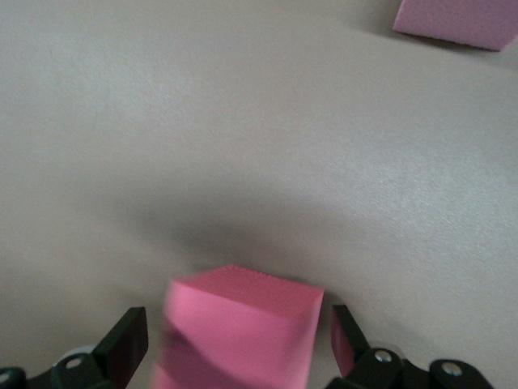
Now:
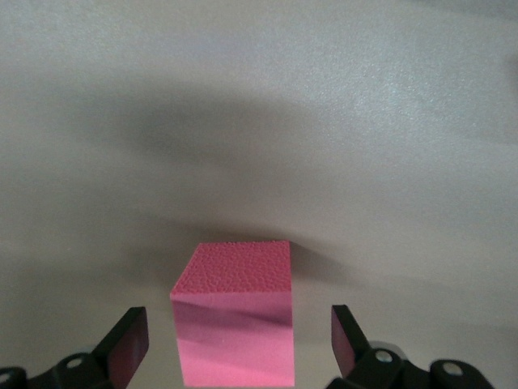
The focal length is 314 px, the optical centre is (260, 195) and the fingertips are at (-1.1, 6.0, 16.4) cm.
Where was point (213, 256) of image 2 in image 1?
[237, 275]
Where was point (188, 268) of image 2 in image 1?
[206, 274]
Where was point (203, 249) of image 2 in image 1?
[231, 268]
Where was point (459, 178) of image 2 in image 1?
out of view
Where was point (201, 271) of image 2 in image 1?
[217, 280]
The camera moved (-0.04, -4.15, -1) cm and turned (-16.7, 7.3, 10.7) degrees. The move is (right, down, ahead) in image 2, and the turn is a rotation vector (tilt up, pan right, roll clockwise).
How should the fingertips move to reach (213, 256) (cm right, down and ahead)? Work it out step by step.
Same point in image 1: (237, 275)
Lens distortion: small
With the camera's turn undone = (237, 275) rotated by (16.7, -7.3, -10.7) degrees = (204, 189)
Disparity in y = 189 - 256 = -67 px
Pixels from centre = 189 - 195 = -6 px
Depth = (focal length × move down - pixels from centre × move ahead) / disparity = (314 × (-4.15) - (-6) × (-1)) / (-67) = (-1303.1 - 6) / (-67) = -1309.1 / (-67) = 19.5 cm
Right of the camera = (x - centre x) × depth / focal length = (213 - 260) × 19.5 / 314 = -2.9 cm
Down from the camera = (y - centre y) × depth / focal length = (256 - 195) × 19.5 / 314 = 3.8 cm
Offset = (right, down, depth) - fingertips = (-2.9, 3.8, 19.5) - (-1.1, 6.0, 16.4) = (-1.8, -2.2, 3.1) cm
Is that point where the fingertips would close? no
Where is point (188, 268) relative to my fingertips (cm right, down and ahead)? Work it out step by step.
Same point in image 1: (206, 274)
Lens distortion: small
With the camera's turn undone = (206, 274) rotated by (16.7, -7.3, -10.7) degrees = (173, 194)
Disparity in y = 194 - 268 = -74 px
Pixels from centre = 194 - 195 = -1 px
Depth = (focal length × move down - pixels from centre × move ahead) / disparity = (314 × (-4.15) - (-1) × (-1)) / (-74) = (-1303.1 - 1) / (-74) = -1304.1 / (-74) = 17.6 cm
Right of the camera = (x - centre x) × depth / focal length = (188 - 260) × 17.6 / 314 = -4.0 cm
Down from the camera = (y - centre y) × depth / focal length = (268 - 195) × 17.6 / 314 = 4.1 cm
Offset = (right, down, depth) - fingertips = (-4.0, 4.1, 17.6) - (-1.1, 6.0, 16.4) = (-2.9, -1.9, 1.2) cm
Is that point where the fingertips would close? maybe
